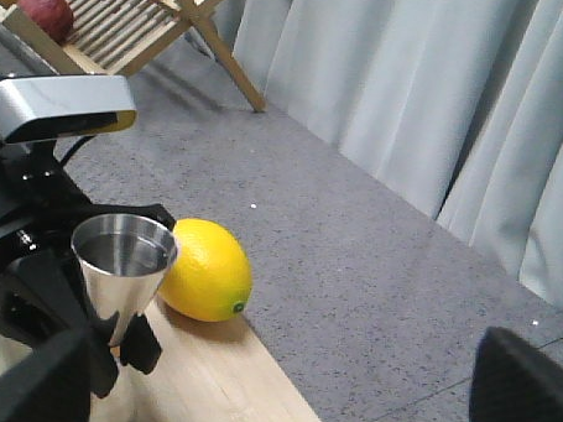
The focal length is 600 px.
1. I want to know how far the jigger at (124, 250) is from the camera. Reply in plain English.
The distance between the camera and the jigger at (124, 250) comes out to 11.2 inches.
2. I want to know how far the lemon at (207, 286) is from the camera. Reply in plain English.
The distance between the camera and the lemon at (207, 286) comes out to 15.7 inches.
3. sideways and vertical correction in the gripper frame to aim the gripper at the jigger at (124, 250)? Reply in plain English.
To line the gripper up with the jigger at (124, 250) in its own frame, it should move 3.0 inches to the left and 1.9 inches down.
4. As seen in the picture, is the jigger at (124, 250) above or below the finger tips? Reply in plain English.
The jigger at (124, 250) appears above the finger tips in the picture.
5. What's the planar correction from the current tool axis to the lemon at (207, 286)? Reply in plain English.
To center the lemon at (207, 286) on the tool axis, the gripper moves 2.1 inches to the left and 4.7 inches down.
